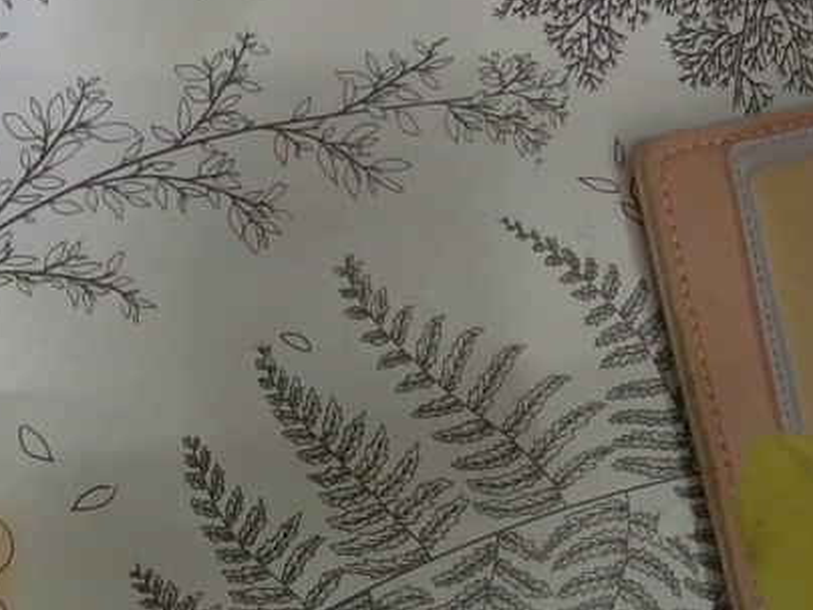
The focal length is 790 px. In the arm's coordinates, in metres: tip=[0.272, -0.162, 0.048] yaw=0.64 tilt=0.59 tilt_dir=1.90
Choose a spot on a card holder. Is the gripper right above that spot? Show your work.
Card holder: pixel (807, 228)
Going straight down, the gripper lands at: (301, 430)
Error right in the image ≈ 0.091 m
Error up in the image ≈ 0.032 m
Image right, in the arm's axes = (cos(yaw), sin(yaw)) = (cos(0.64), sin(0.64)) = (0.802, 0.597)
Image up, in the arm's axes = (-sin(yaw), cos(yaw)) = (-0.597, 0.802)
Move = error right × image right + error up × image up = 0.091 × (0.802, 0.597) + 0.032 × (-0.597, 0.802) = (0.054, 0.080) m
New position = tip + move = (0.272, -0.162) + (0.054, 0.080) = (0.326, -0.082) m
Distance to move = √(0.054² + 0.080²) = 0.097 m
Lined up (within 0.02 m)? 0.097 ≥ 0.02, so no
